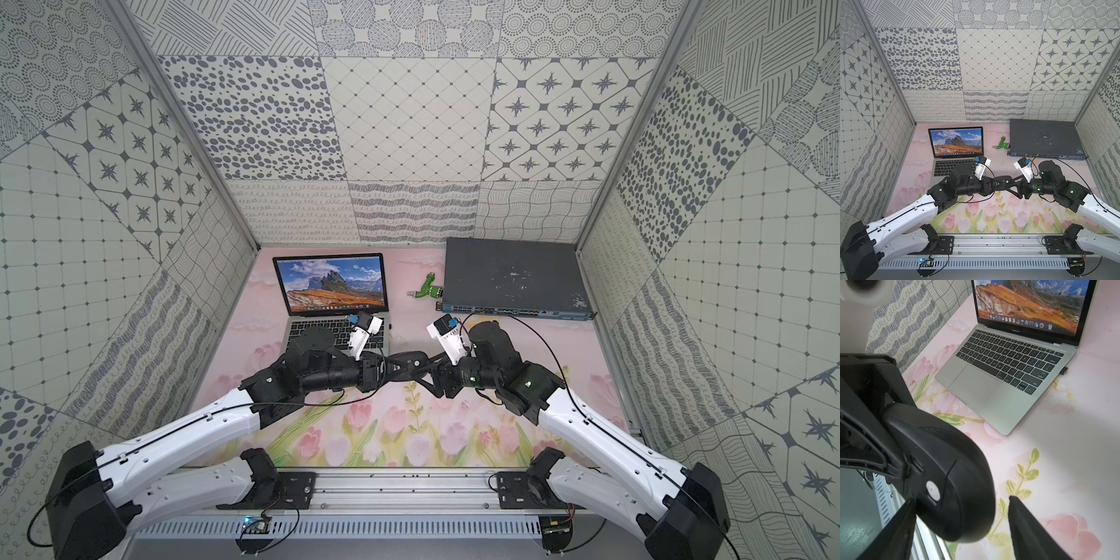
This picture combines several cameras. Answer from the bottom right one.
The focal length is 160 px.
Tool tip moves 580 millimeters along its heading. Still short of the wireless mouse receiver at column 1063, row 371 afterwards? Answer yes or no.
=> no
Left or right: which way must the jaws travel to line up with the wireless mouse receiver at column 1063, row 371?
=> right
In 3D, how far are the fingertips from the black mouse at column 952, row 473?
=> 3.5 centimeters
